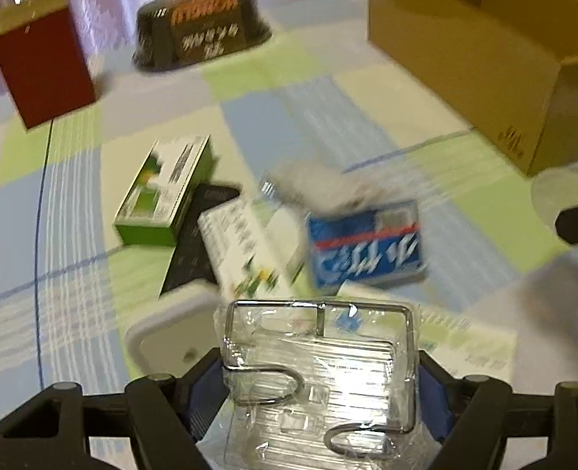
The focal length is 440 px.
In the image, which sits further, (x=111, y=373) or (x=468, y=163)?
(x=468, y=163)

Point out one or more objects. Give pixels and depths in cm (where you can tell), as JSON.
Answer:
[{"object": "table", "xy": [56, 206], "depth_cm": 39.1}, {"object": "wrapped wire rack", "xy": [319, 382]}]

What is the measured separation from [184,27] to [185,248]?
357mm

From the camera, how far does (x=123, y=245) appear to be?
1.149 feet

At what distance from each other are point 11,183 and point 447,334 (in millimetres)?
466

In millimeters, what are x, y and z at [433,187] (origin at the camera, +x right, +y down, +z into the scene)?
(127, -43, 370)

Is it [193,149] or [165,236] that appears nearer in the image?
[165,236]

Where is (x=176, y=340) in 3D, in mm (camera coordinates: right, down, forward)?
(-63, 58, 232)

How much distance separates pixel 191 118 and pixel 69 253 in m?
0.207

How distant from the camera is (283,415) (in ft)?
0.439

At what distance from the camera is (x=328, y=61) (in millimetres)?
539

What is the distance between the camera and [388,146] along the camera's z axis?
0.411 m

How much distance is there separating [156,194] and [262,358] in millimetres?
237

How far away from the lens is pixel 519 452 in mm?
207

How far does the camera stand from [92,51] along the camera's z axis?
52.14 inches

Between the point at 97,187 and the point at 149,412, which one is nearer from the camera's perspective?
the point at 149,412

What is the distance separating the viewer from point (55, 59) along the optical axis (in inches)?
17.78

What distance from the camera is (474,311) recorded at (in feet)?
0.922
